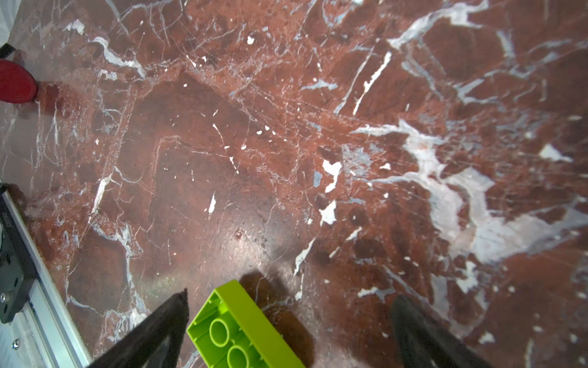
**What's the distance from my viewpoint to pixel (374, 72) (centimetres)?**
11.4 cm

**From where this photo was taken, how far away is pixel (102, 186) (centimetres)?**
20.3 cm

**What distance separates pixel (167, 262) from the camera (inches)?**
6.3 in

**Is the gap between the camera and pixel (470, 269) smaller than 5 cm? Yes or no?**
no

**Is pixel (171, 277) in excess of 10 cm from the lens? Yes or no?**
yes

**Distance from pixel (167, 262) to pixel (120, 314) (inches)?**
2.8 in

